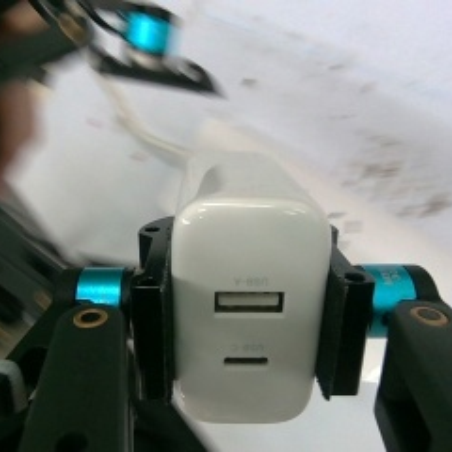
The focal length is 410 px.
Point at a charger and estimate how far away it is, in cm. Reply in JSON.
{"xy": [251, 230], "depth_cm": 7.7}
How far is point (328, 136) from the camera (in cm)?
29.5
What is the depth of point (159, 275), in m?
0.08
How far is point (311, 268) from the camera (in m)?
0.08
